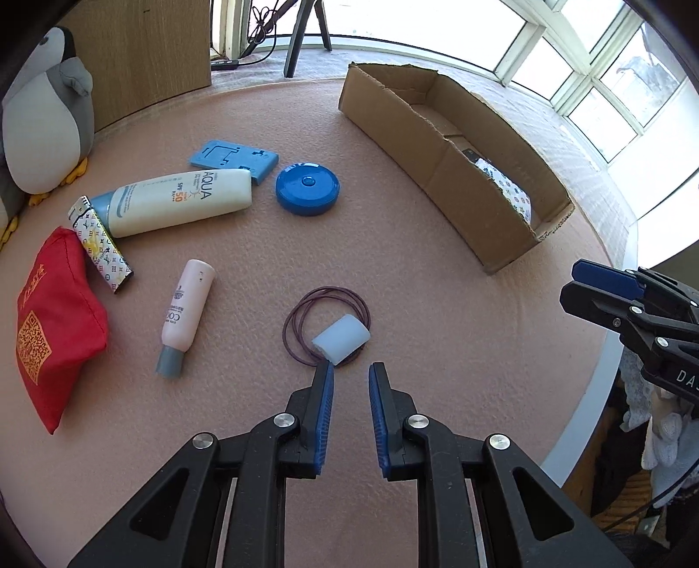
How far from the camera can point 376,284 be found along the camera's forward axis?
187mm

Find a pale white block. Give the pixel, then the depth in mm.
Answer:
(341, 340), 156 mm

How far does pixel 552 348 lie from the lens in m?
0.21

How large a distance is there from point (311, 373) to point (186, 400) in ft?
0.26

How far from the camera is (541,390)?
0.19 metres

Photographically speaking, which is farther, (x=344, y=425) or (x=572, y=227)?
(x=572, y=227)

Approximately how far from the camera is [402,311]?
0.606ft

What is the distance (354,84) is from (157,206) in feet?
0.73

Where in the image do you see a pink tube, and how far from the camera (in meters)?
(186, 313), 0.130 meters

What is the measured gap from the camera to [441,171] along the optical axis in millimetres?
204

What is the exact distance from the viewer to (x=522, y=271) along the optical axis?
237 millimetres

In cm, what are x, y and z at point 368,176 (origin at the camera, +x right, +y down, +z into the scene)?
(1.6, -11.0, 22.6)

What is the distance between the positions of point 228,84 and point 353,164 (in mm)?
241

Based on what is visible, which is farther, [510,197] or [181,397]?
[510,197]

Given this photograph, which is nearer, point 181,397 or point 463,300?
point 181,397

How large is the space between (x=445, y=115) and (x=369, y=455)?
41.5 cm

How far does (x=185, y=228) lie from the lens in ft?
0.55

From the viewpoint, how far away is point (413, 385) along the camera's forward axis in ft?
0.55

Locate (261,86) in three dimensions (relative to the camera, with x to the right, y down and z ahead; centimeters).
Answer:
(-11.7, -27.7, 25.7)
